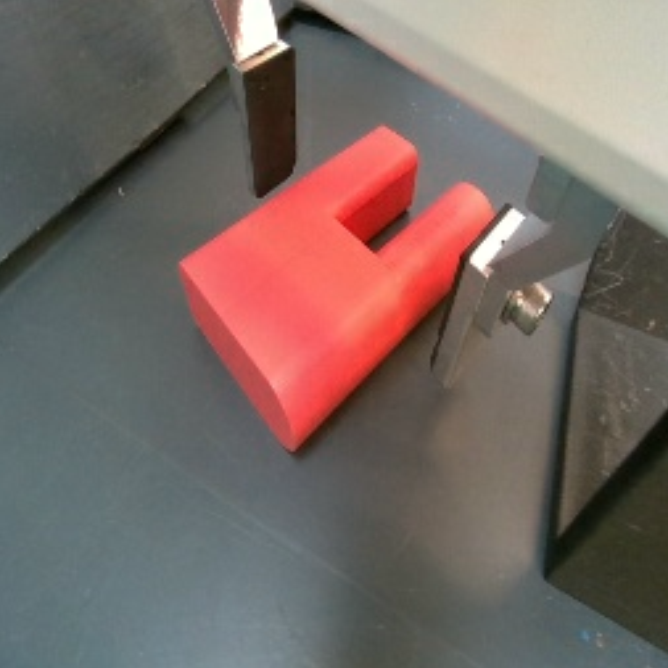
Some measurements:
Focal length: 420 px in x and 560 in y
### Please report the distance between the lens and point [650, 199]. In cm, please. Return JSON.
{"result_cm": 5.5}

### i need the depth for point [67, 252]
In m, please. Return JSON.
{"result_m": 0.176}

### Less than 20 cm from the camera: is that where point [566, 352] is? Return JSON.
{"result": true}

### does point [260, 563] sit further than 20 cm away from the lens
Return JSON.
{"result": false}

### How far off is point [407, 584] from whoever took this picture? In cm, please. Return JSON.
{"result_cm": 11.0}

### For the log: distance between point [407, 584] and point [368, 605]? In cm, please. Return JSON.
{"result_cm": 1.2}

